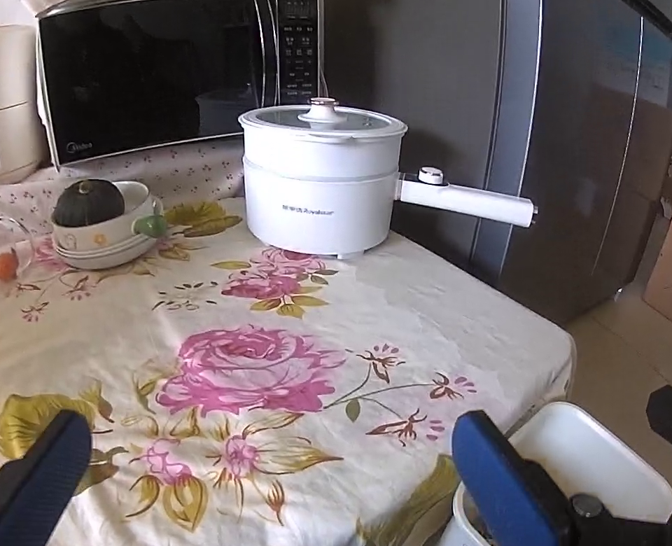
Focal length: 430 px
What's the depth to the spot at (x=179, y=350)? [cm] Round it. 40
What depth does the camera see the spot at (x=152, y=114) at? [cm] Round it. 58
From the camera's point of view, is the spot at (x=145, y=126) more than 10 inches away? yes
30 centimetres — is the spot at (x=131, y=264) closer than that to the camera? no
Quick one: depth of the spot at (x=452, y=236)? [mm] 744
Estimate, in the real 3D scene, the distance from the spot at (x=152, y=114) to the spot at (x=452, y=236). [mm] 537
